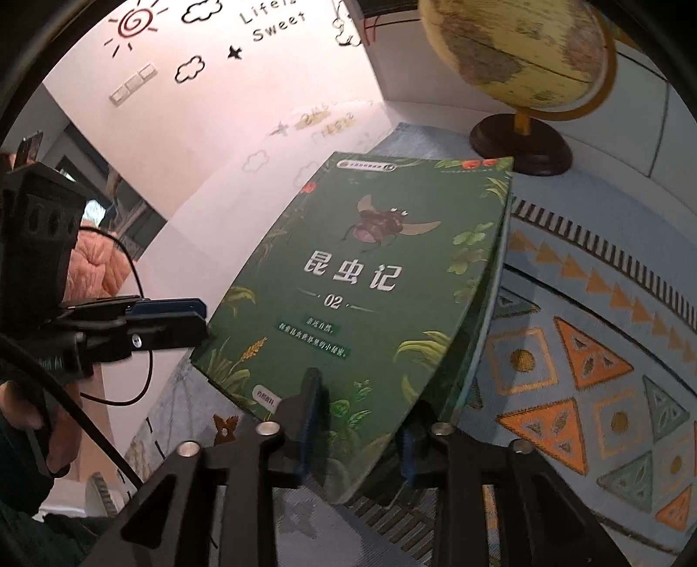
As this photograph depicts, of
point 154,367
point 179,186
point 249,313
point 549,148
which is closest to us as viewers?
point 249,313

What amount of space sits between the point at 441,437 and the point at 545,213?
231 mm

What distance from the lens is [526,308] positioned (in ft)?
0.533

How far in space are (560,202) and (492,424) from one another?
217mm

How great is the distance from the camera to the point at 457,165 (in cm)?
14.2

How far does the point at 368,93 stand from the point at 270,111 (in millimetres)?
787

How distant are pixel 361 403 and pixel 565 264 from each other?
0.639 ft

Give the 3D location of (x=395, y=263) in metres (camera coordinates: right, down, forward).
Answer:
(0.020, -0.021, 0.124)

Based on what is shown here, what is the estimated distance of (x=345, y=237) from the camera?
0.472ft

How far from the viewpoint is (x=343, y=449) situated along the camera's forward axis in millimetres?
92

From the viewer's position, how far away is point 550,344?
5.69 inches

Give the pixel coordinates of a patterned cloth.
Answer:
(588, 349)

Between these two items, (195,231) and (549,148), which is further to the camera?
(195,231)

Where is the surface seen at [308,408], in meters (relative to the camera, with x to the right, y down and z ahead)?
(-0.015, 0.035, 0.086)

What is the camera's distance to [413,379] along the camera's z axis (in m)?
0.094

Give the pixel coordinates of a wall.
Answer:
(209, 87)

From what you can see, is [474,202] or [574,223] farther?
[574,223]

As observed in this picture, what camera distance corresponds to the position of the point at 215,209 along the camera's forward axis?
39.1 centimetres

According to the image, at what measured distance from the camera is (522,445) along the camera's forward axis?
0.199ft
